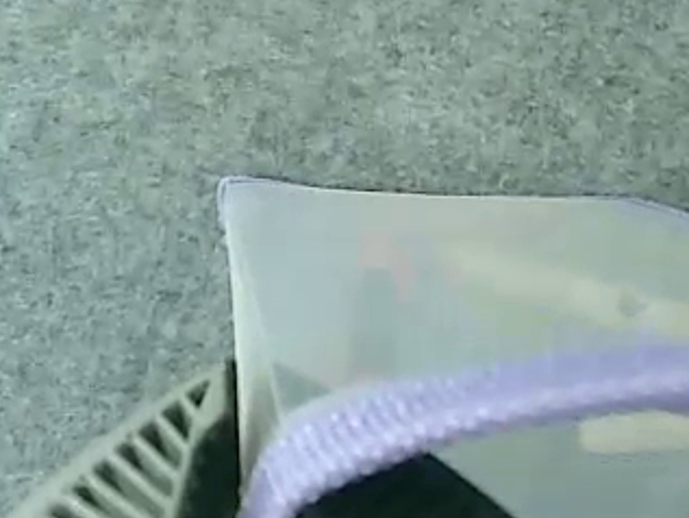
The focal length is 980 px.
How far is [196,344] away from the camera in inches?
11.27

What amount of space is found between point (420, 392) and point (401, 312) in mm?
160

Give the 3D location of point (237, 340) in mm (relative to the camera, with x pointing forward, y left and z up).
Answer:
(280, 30, -23)

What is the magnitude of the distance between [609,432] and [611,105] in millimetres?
109

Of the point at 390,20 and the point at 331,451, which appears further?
the point at 390,20

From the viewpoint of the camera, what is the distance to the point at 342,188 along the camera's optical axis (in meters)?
0.302

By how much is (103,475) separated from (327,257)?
172mm

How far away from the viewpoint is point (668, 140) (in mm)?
314

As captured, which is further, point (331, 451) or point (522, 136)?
point (522, 136)

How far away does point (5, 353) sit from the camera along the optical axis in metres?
0.282

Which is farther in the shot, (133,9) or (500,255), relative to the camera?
(133,9)

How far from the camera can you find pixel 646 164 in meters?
0.311

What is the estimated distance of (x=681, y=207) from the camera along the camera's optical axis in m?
0.307

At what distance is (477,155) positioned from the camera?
0.308 meters

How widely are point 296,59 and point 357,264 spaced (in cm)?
7.7

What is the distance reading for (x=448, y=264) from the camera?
27.8 centimetres

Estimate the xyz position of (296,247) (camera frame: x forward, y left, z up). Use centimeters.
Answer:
(28.6, 1.4, 0.4)

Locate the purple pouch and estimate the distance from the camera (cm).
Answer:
(603, 325), 27.2 cm
